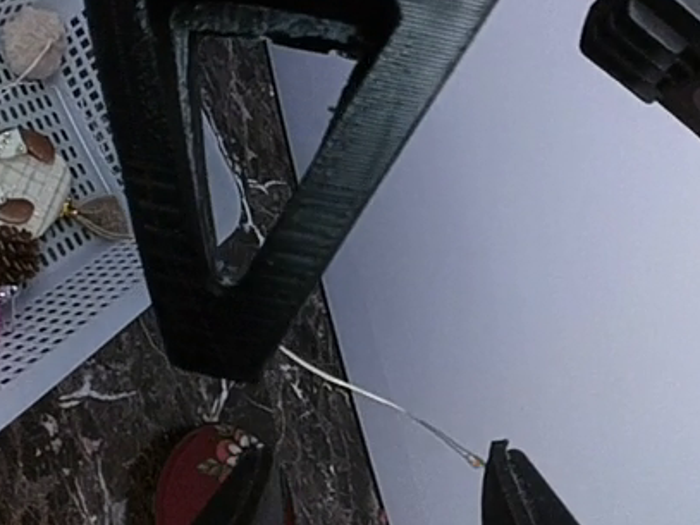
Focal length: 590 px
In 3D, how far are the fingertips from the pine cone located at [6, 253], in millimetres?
329 millimetres
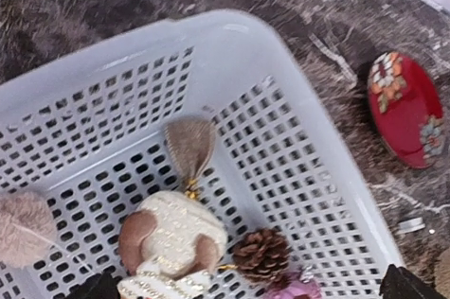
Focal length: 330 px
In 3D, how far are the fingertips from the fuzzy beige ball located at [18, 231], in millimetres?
159 millimetres
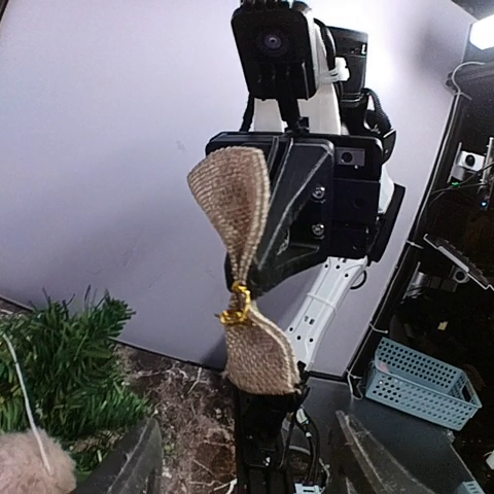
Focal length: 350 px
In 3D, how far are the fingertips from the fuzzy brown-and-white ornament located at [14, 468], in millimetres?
129 millimetres
